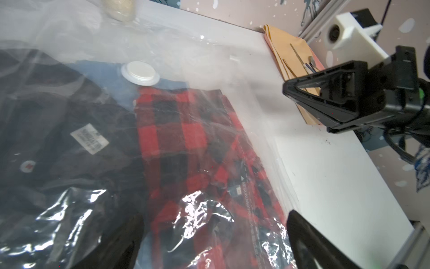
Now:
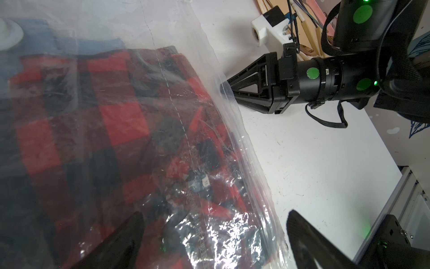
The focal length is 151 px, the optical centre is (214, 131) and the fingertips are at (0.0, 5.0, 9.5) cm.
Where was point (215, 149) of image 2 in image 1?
[247, 166]
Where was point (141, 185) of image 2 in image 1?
[198, 181]
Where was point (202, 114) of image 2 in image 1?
[239, 138]
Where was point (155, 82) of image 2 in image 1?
[209, 113]
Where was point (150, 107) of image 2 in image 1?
[207, 128]
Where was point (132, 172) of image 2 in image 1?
[194, 171]
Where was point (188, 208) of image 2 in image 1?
[227, 207]
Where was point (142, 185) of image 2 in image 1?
[199, 182]
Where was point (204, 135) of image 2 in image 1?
[240, 154]
